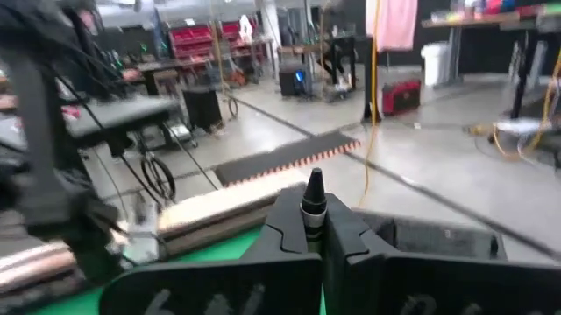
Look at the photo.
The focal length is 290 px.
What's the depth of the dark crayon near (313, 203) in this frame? From where the picture was taken, the dark crayon near (313, 203) is about 0.09 metres away.
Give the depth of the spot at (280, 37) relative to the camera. The distance from the camera to the spot at (280, 37) is 5.16 metres.
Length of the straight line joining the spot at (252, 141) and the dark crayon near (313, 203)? A straight line from the spot at (252, 141) to the dark crayon near (313, 203) would be 3.22 metres long.
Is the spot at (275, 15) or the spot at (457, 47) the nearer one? Of the spot at (275, 15) and the spot at (457, 47), the one in front from the camera's view is the spot at (457, 47).
